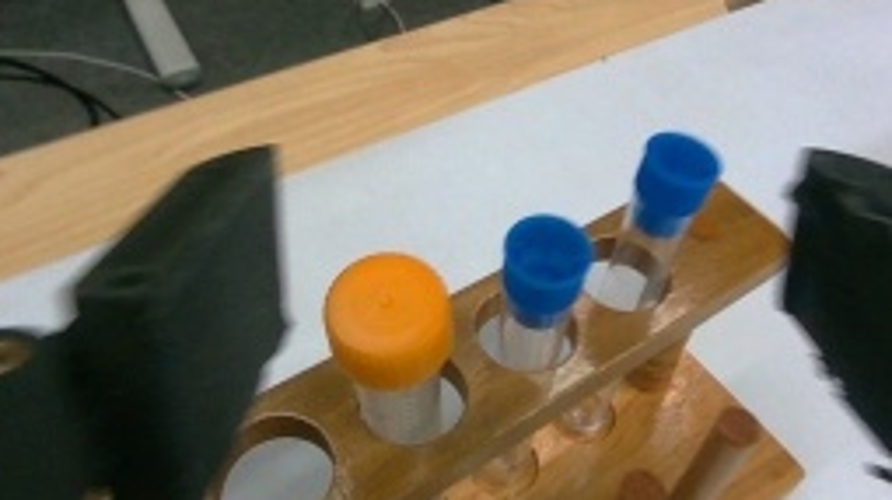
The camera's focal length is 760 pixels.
In this picture, the orange-capped tube is positioned, with respect to the wooden rack at (701, 260), to the left.
Pushing the wooden rack at (701, 260) to the orange-capped tube moves it, in depth from the camera, closer
